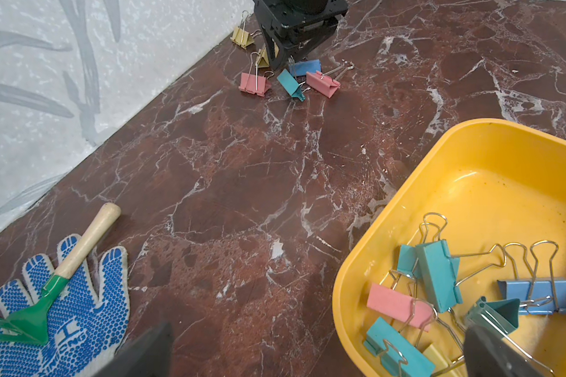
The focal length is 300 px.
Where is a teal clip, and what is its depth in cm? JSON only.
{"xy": [404, 361], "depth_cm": 21.9}
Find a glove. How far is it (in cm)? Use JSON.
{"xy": [40, 375], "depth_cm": 28.1}
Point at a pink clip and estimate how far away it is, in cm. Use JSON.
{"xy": [386, 300], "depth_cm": 24.7}
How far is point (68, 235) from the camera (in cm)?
38.6
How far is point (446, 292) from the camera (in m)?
0.248
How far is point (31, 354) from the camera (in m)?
0.297
